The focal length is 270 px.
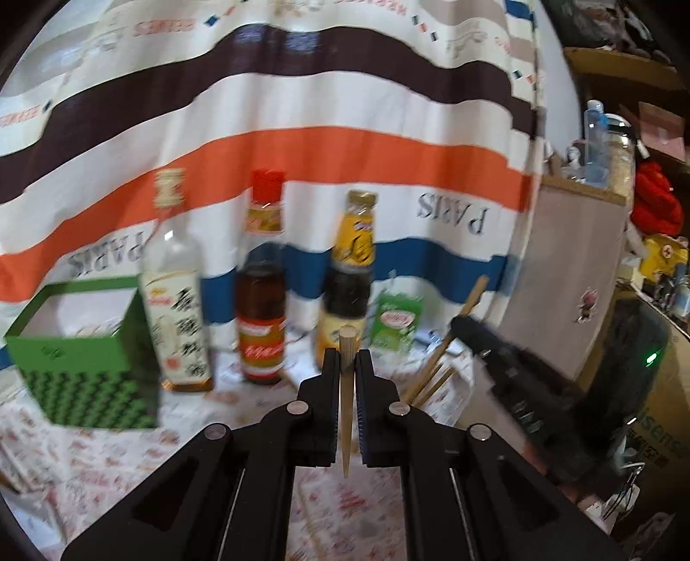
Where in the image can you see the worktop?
(108, 453)

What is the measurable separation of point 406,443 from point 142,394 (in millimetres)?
259

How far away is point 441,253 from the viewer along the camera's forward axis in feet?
1.13

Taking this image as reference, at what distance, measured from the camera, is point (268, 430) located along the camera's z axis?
6.9 cm

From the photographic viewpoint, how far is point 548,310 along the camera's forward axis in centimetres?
32.2

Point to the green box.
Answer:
[82, 345]

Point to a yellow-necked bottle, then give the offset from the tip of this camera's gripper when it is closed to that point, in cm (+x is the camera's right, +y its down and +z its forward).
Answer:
[349, 276], offset (0.8, -4.7, 16.5)

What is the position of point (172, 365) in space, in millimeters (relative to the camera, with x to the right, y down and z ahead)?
(-192, 87, 245)

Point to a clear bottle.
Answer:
(177, 294)

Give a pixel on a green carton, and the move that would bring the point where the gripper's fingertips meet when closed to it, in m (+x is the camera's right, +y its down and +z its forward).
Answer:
[397, 324], offset (0.078, 0.017, 0.242)

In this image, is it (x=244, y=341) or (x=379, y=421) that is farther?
(x=244, y=341)

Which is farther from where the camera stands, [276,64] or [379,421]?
[276,64]

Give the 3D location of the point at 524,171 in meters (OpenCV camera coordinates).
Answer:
(0.285, -0.182, 0.315)

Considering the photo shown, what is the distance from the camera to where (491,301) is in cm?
39.9

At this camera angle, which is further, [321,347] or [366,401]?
[321,347]

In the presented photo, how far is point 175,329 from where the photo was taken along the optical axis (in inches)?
9.11

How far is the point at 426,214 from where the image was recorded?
360mm

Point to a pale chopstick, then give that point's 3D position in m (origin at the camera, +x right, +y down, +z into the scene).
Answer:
[346,414], at (0.002, 0.063, 0.122)

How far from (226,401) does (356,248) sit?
23.8 centimetres

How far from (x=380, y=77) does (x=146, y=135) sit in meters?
0.26

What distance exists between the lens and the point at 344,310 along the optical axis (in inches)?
12.17

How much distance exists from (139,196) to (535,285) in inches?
22.35

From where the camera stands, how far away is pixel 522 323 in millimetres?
365
